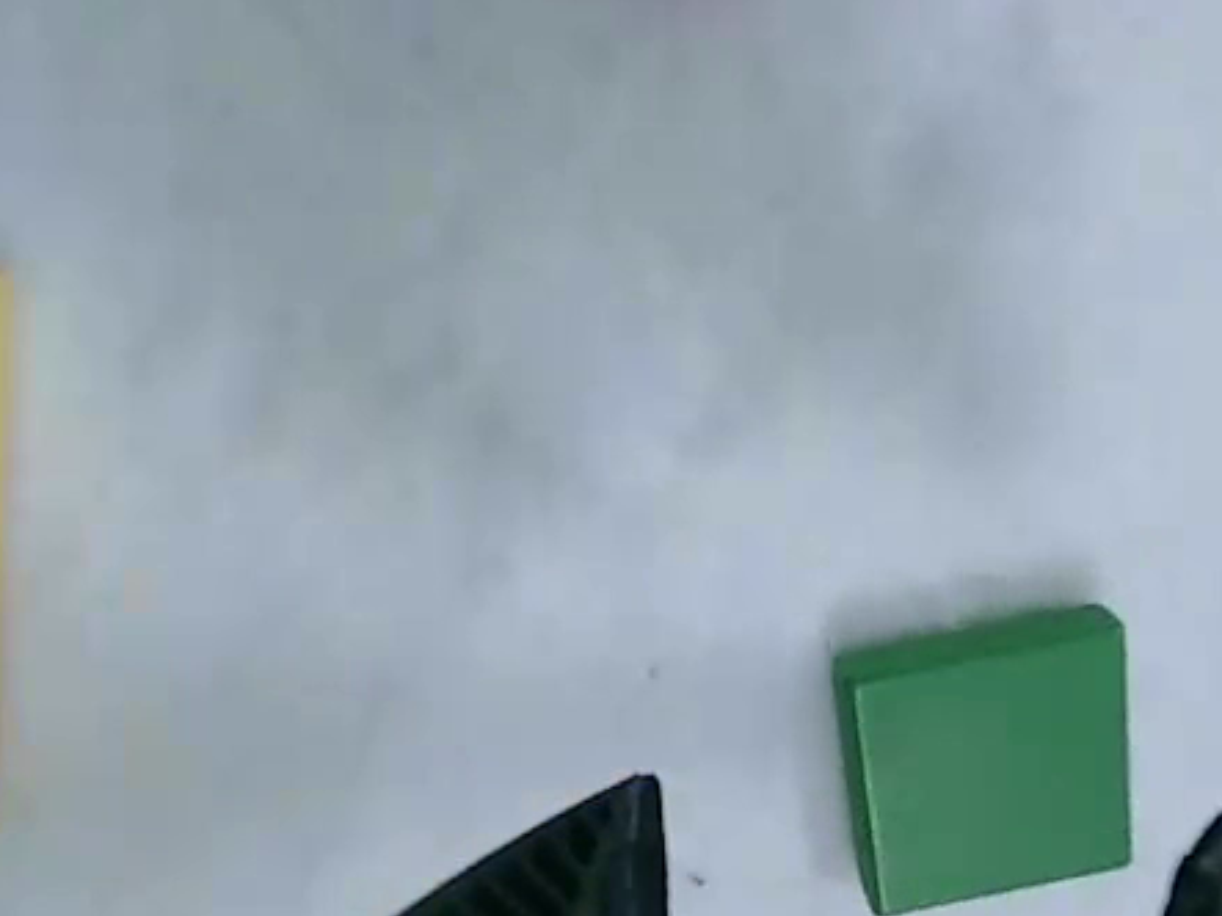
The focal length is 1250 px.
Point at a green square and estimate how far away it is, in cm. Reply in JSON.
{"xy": [988, 757], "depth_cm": 17.4}
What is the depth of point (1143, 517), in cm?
17.0
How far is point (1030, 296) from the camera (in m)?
0.155
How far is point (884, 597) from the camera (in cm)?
16.8
